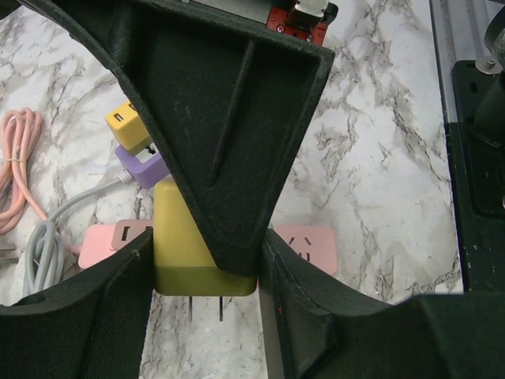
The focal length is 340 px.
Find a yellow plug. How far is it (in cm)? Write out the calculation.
Location: (124, 121)
Edges: (116, 109), (141, 149)
Span in pixels = √((141 - 116)² + (149 - 109)²) = 47 px
Physical span ≈ 4.7 cm
Distance from the camera = focal length × physical span / span in pixels = 340 × 4.7 / 47 = 34.0 cm
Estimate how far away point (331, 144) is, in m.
0.370
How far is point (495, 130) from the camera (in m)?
0.319
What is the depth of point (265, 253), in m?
0.120
